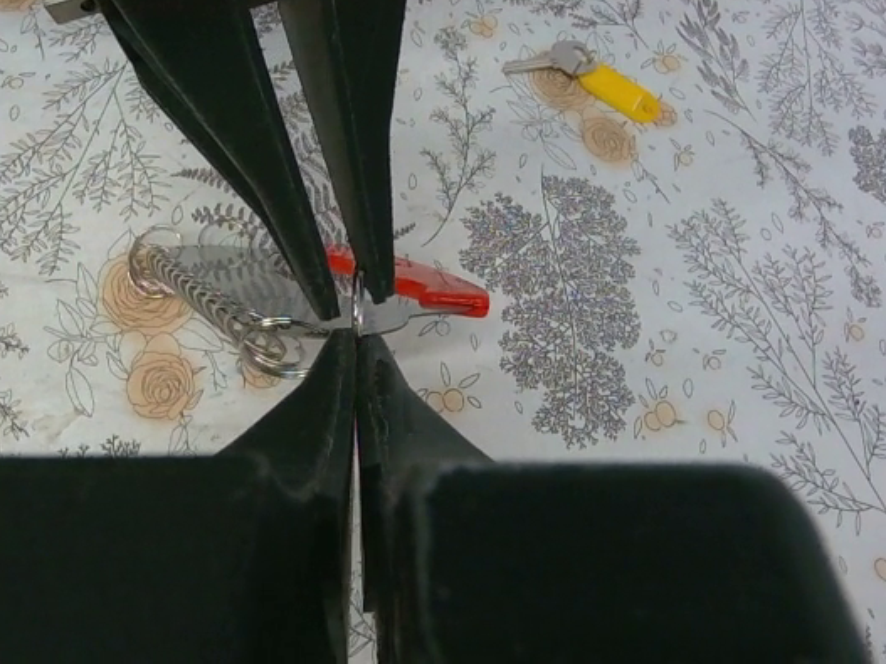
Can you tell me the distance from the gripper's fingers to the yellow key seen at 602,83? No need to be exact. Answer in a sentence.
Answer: From the fingertips, the distance to the yellow key seen at 602,83 comes to 26 cm.
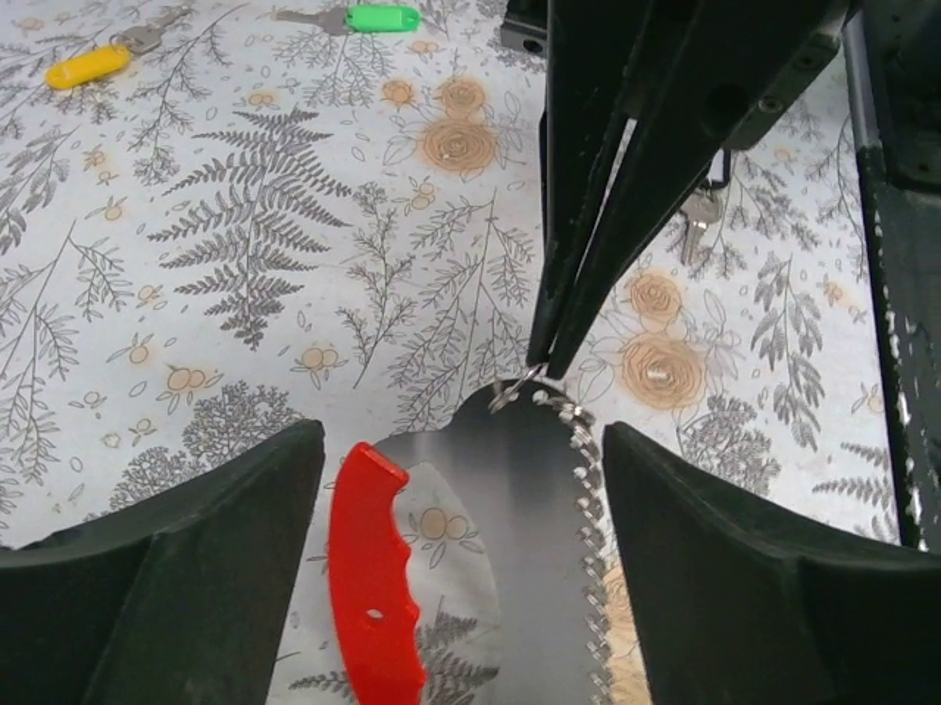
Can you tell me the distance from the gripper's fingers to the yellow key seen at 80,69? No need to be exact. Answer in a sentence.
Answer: From the fingertips, the distance to the yellow key seen at 80,69 comes to 35 cm.
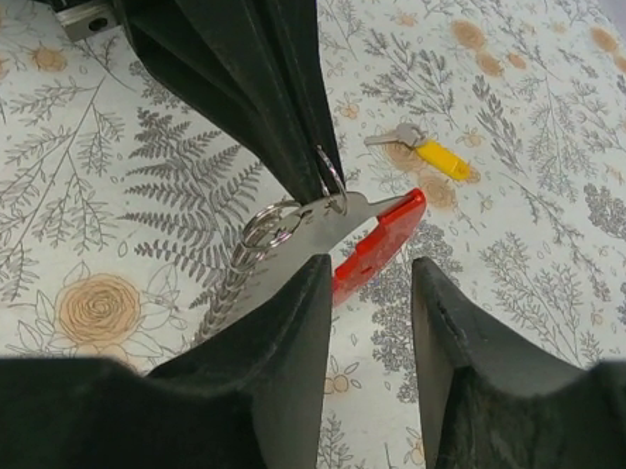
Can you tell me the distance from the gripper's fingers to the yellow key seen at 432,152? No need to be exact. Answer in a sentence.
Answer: From the fingertips, the distance to the yellow key seen at 432,152 comes to 29 cm.
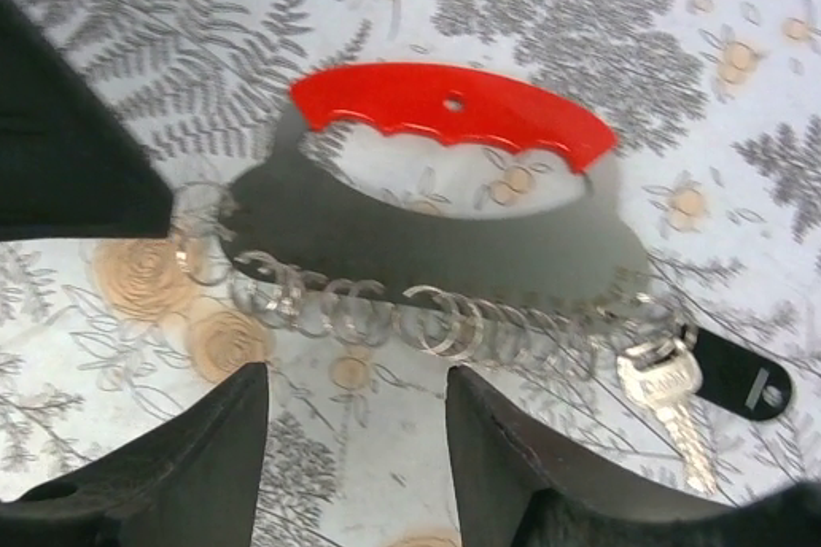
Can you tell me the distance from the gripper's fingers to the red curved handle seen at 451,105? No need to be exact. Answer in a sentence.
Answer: From the fingertips, the distance to the red curved handle seen at 451,105 comes to 12 cm.
